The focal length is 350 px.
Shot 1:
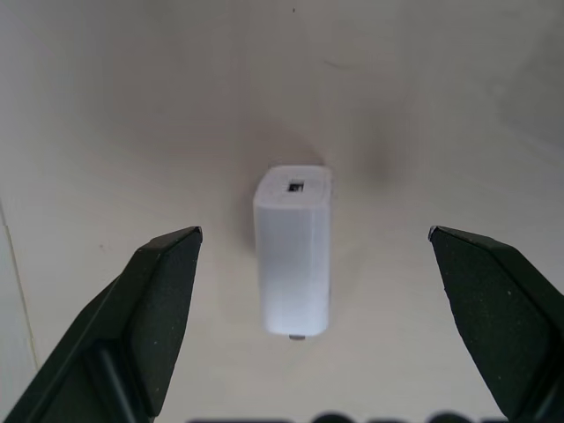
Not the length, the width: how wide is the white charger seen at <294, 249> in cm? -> 2.4 centimetres
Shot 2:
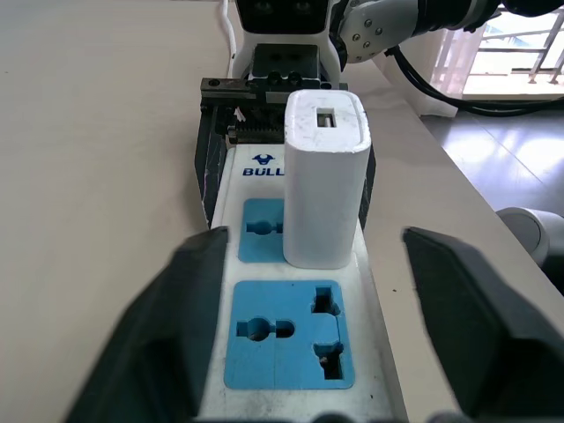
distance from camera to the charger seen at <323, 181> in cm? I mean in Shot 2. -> 10.0 centimetres
